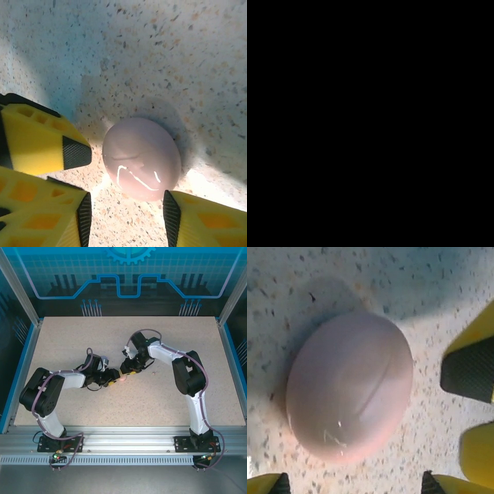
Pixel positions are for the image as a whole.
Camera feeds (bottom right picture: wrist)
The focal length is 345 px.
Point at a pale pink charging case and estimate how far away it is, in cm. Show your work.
Position in the image: (349, 386)
Endpoints: (315, 454), (383, 317)
Size in pixels = √((383 - 315)² + (454 - 317)²) = 153 px
True size ≈ 4.5 cm
Depth = focal length · true size / size in pixels = 345 · 4.5 / 153 = 10.1 cm
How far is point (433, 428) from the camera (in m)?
0.191
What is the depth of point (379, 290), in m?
0.129
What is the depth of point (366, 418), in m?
0.104
